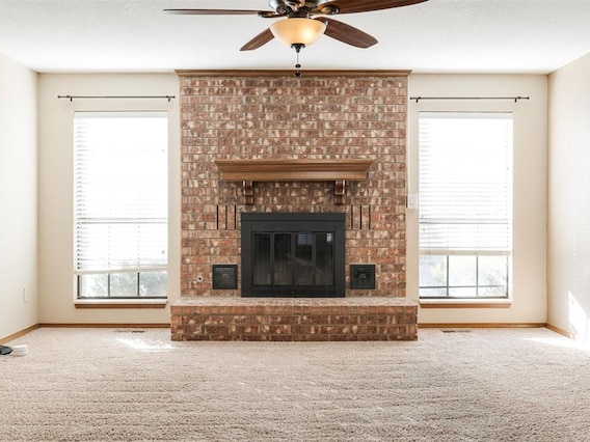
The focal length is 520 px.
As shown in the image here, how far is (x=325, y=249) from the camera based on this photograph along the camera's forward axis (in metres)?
5.19

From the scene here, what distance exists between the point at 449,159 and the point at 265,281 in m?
2.25

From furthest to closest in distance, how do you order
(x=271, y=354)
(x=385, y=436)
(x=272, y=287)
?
(x=272, y=287) → (x=271, y=354) → (x=385, y=436)

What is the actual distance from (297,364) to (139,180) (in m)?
2.59

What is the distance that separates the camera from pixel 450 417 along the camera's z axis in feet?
9.31

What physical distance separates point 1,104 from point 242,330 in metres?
2.93

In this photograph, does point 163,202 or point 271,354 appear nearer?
point 271,354

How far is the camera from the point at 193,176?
5.20 meters

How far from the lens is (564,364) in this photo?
396cm

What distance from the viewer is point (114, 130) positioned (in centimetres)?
531

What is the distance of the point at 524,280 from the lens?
534 centimetres

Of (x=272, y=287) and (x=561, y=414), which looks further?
(x=272, y=287)

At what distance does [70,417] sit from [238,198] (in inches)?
110

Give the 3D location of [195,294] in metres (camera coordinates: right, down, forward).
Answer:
(-0.99, 0.73, 5.20)

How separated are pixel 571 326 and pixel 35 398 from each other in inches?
176

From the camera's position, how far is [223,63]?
4.94 m

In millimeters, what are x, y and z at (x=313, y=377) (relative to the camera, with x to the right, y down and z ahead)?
(124, 1074, 3597)

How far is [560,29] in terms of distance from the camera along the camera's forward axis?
158 inches

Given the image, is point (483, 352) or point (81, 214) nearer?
point (483, 352)

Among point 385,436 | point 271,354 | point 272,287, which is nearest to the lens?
point 385,436

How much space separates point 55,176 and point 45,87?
91 cm

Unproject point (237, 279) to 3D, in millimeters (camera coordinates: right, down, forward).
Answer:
(-573, 582, 5191)

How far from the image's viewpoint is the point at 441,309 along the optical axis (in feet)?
17.4
